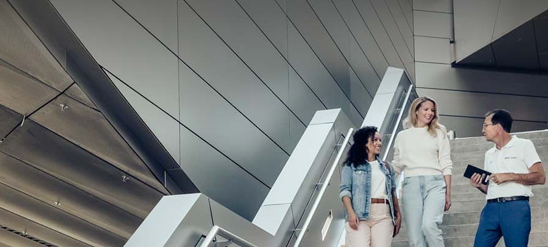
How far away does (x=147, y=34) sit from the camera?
6693 millimetres

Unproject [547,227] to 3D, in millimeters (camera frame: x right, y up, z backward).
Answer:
(2532, -962, -7464)

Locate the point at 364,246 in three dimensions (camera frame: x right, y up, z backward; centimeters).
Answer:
(75, -102, -668)

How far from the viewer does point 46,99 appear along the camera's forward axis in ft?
21.3

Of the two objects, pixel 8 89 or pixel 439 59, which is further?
pixel 439 59

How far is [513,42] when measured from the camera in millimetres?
18113

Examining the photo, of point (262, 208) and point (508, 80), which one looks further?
point (508, 80)

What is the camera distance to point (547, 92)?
19857 millimetres

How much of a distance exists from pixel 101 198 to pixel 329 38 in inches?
174

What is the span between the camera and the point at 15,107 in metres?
6.77

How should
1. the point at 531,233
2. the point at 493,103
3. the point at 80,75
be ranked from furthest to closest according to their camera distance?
1. the point at 493,103
2. the point at 531,233
3. the point at 80,75

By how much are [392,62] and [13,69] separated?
12168 millimetres

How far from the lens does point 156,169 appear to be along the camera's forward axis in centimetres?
723

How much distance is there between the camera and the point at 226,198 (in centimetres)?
786

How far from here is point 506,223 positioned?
230 inches

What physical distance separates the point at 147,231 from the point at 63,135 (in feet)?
9.70

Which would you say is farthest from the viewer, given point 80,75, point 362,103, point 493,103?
point 493,103

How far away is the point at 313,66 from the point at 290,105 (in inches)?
53.5

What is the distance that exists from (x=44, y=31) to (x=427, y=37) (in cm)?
1549

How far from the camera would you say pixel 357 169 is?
6.92m

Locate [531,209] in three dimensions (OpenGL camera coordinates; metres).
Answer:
(2.63, -0.87, -8.22)

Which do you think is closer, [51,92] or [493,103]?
[51,92]

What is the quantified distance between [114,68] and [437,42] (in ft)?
49.2
